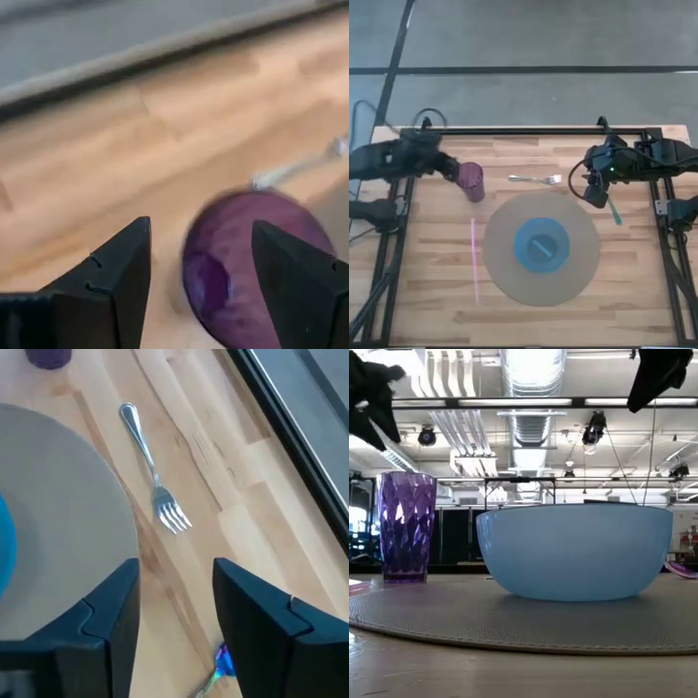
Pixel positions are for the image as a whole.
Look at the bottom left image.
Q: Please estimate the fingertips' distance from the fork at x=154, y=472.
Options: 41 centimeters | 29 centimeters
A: 29 centimeters
